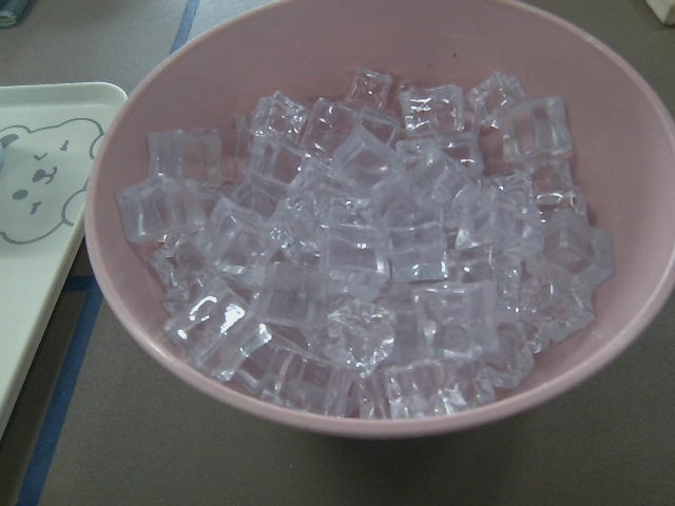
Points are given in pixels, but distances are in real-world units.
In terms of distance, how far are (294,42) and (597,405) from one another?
0.701 feet

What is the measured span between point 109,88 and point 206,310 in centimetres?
24.7

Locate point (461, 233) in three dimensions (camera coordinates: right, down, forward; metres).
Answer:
(0.048, -0.009, 0.192)

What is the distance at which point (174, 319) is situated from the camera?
15.6cm

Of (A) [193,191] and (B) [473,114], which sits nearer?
(A) [193,191]

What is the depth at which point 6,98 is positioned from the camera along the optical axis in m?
0.35

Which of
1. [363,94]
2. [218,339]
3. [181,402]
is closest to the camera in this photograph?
[218,339]

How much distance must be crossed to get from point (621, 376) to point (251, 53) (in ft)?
0.73

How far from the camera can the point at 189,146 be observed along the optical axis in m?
0.20

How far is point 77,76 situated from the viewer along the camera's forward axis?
0.37 m

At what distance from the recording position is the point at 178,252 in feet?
0.59

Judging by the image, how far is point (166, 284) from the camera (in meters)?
0.17

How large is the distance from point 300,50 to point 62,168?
0.18 metres

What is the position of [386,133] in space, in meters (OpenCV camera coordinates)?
(0.023, -0.058, 0.232)

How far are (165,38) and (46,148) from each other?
0.425 feet

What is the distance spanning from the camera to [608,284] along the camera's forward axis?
0.17m

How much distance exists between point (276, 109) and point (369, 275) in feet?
0.33

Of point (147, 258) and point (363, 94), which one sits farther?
point (363, 94)

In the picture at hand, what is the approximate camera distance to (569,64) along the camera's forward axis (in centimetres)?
19.7

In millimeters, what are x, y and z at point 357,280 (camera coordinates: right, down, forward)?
(7, 9, 176)

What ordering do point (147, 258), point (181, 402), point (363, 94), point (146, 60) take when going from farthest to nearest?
point (146, 60) → point (363, 94) → point (181, 402) → point (147, 258)

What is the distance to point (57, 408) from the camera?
0.741 ft

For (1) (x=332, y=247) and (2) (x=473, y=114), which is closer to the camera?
(1) (x=332, y=247)
